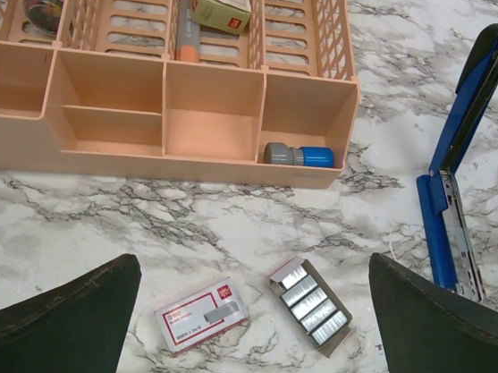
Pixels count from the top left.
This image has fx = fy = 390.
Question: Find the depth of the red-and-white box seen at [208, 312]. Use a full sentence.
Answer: The camera depth at the red-and-white box seen at [208, 312] is 31.5 cm.

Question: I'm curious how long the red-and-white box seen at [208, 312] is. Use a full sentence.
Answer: The longest visible dimension of the red-and-white box seen at [208, 312] is 6.6 cm.

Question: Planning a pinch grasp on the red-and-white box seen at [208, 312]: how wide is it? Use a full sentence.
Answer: The span of the red-and-white box seen at [208, 312] from edge to edge is 3.7 cm.

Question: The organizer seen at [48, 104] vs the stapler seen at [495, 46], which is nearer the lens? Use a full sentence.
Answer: From the camera's viewpoint, the closer of the organizer seen at [48, 104] and the stapler seen at [495, 46] is the organizer.

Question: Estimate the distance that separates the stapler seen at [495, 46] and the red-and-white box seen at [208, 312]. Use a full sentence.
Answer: The red-and-white box seen at [208, 312] lies at a distance from the stapler seen at [495, 46] of about 32.5 cm.

